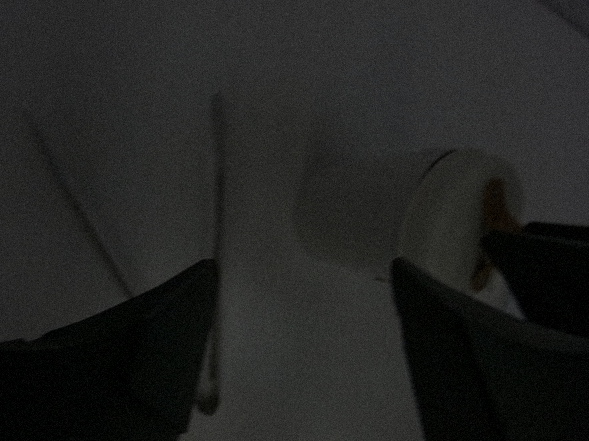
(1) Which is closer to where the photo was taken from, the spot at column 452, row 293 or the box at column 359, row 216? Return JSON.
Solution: {"answer": "spot at column 452, row 293"}
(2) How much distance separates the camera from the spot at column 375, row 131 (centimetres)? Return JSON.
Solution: {"answer_cm": 39.7}
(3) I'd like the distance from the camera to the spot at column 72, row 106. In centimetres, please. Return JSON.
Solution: {"answer_cm": 26.3}
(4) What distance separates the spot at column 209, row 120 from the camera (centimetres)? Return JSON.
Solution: {"answer_cm": 31.1}
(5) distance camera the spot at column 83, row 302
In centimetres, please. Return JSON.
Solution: {"answer_cm": 27.4}
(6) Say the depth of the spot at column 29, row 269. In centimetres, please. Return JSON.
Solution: {"answer_cm": 25.6}
